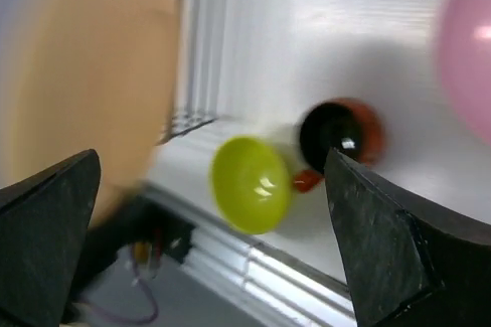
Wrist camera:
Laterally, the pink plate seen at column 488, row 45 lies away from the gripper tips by 22.9 cm right.
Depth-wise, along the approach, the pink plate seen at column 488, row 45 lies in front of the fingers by 17.7 cm.
